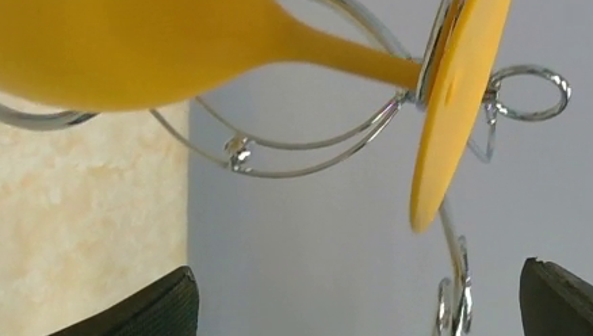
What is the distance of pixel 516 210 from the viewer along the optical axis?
642 millimetres

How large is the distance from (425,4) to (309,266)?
13.55 inches

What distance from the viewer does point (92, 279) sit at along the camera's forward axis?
0.558 meters

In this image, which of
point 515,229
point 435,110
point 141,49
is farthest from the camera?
point 515,229

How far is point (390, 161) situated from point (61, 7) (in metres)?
0.562

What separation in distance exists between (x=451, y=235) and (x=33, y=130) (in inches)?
17.29

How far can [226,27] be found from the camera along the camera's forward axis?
0.494 feet

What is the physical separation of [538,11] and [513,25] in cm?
2.8

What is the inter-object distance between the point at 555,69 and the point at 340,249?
0.327m

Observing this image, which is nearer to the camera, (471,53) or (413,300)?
(471,53)

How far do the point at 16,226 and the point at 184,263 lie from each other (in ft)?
0.881

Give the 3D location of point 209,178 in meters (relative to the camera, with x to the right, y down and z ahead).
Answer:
(-0.103, 0.013, 0.726)

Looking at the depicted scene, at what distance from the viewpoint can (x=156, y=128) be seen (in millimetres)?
627

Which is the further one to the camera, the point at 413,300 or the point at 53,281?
the point at 413,300

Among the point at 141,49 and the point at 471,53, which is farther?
the point at 141,49

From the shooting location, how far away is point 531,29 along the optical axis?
24.09 inches

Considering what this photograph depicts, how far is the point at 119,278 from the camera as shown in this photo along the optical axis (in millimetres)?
596

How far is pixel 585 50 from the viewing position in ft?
1.951

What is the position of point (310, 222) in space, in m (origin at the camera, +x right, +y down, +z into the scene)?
(0.020, 0.069, 0.732)

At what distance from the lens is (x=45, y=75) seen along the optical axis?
162 mm

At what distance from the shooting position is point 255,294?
30.46 inches

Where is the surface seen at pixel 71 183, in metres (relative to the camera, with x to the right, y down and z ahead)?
(-0.187, 0.014, 0.517)

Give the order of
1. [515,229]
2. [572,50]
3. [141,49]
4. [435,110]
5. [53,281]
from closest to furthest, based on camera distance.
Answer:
[435,110]
[141,49]
[53,281]
[572,50]
[515,229]
